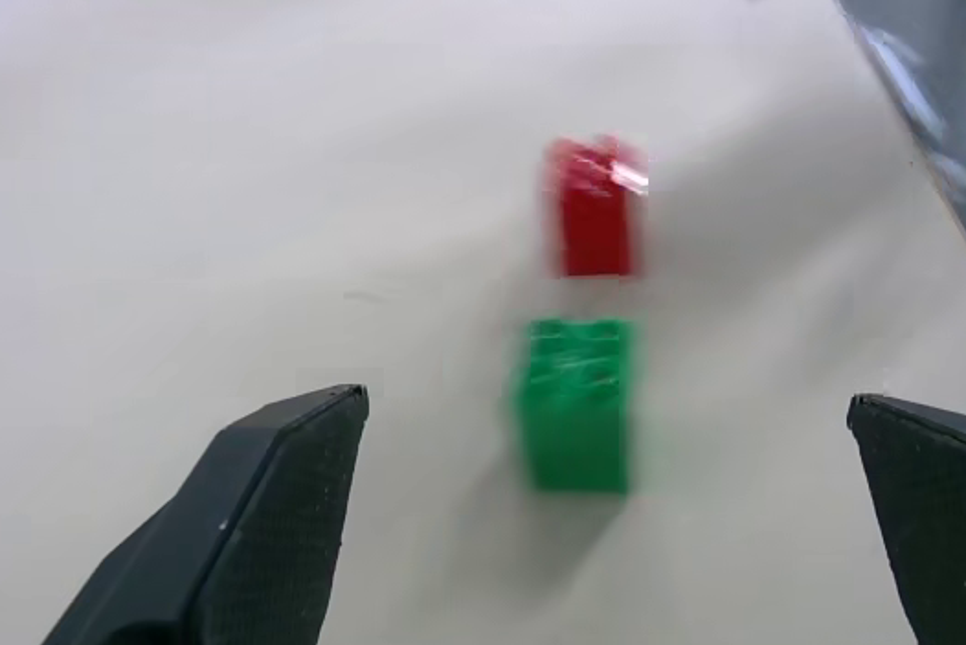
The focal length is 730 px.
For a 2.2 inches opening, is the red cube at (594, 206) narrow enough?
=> Yes
